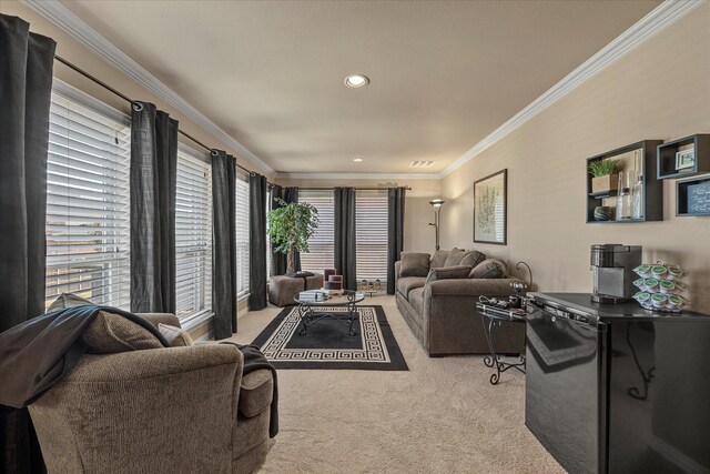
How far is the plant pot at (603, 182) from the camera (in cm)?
218.1
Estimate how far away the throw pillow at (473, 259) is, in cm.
405.9
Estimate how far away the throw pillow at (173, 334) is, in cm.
162.4
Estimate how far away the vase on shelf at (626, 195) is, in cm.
209.4
